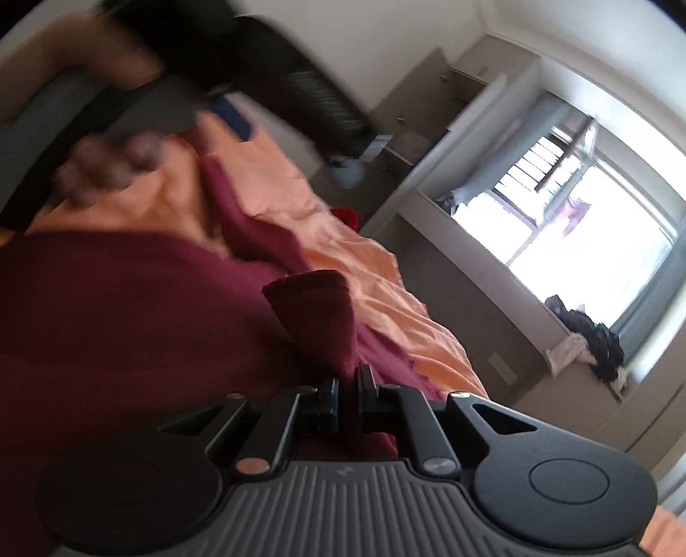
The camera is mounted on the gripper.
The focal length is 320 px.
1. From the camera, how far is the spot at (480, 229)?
It's roughly 93.6 inches from the lens.
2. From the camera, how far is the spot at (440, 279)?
It's roughly 91.4 inches from the lens.
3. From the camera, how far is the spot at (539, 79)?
It's roughly 68.9 inches from the lens.
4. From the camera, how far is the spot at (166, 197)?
It's roughly 9.3 inches from the lens.
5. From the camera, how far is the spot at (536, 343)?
It's roughly 59.0 inches from the lens.
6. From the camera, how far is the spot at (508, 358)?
It's roughly 79.7 inches from the lens.
